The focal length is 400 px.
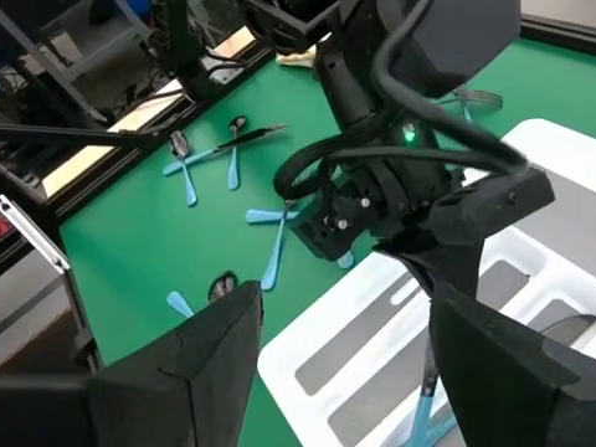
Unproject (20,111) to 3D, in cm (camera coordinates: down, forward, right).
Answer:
(-78.5, 282.1, -193.6)

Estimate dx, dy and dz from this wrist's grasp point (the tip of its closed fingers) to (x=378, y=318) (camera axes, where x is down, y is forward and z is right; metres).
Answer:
(0.077, 0.295, 0.068)

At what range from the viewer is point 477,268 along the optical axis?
26.5 centimetres

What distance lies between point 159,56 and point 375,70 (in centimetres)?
56.6

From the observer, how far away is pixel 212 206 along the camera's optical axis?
59.2cm

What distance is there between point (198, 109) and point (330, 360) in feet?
1.758

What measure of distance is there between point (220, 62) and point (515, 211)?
70.2cm

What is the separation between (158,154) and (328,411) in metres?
0.543

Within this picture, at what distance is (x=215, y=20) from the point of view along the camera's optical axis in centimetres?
210.1

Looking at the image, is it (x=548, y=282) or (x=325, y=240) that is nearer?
(x=325, y=240)

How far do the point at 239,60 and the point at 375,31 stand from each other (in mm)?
629

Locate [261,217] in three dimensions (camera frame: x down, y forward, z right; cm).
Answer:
(-0.8, 53.9, -4.9)

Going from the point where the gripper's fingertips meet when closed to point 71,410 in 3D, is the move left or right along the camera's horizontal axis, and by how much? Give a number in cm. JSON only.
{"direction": "left", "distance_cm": 3.3}

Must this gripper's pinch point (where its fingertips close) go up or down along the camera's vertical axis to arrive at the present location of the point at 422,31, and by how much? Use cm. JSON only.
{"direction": "up", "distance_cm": 10.3}

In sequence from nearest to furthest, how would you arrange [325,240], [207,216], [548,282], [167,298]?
[325,240]
[548,282]
[167,298]
[207,216]

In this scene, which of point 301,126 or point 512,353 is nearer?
point 512,353

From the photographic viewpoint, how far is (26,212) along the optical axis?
671 mm

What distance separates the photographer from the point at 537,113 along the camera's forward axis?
1.576 ft

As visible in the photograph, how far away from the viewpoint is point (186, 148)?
2.271ft

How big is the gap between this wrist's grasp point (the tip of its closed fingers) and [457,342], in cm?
3.2

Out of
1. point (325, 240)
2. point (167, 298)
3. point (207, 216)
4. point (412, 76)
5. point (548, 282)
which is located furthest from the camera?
point (207, 216)

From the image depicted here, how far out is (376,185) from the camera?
0.804 ft

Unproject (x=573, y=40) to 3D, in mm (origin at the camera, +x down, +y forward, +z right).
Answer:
(-239, 511, 358)

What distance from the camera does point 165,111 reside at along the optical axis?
0.768m

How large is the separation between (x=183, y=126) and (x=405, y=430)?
61.7 centimetres

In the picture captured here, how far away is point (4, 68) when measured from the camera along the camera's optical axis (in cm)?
258.2

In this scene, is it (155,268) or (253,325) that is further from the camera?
(155,268)
